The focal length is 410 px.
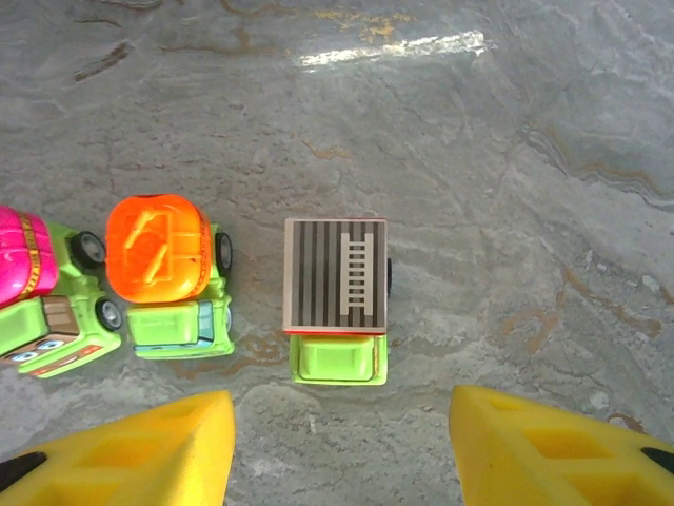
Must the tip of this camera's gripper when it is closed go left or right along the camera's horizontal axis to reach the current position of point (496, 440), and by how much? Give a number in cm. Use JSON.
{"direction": "right", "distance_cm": 2.5}

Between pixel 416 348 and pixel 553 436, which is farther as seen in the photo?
pixel 416 348

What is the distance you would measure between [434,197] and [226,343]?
3.25 inches

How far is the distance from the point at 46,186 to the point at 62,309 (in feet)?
0.181

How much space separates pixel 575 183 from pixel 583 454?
9.6 cm

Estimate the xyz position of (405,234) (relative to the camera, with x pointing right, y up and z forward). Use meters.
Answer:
(0.023, 0.006, 0.138)

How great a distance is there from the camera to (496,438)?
0.224 feet

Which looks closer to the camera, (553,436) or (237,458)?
(553,436)

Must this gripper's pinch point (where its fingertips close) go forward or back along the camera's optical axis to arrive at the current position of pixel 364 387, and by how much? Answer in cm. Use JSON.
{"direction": "forward", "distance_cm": 4.1}

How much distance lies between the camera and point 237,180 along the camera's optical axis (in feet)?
0.470

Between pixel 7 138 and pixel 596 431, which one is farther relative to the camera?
pixel 7 138

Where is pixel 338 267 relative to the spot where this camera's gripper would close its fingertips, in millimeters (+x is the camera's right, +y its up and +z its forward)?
(-1, 32, 9)

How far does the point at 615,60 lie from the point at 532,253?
0.073 metres

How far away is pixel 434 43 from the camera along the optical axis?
0.143 meters

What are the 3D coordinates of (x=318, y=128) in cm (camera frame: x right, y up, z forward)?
(-0.7, 4.4, 14.3)

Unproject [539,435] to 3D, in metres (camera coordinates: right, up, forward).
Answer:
(0.035, -0.032, 0.071)

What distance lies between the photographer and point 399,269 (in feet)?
0.450

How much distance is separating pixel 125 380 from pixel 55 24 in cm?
13.4

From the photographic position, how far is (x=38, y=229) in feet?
0.399

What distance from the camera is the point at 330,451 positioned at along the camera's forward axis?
0.133 meters

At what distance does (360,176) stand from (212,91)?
62mm

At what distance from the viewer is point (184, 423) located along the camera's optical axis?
0.244 ft

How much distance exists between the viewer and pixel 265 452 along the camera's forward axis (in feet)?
0.441

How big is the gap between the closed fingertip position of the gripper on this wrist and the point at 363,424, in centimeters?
4.5

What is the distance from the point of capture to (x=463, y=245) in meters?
0.137
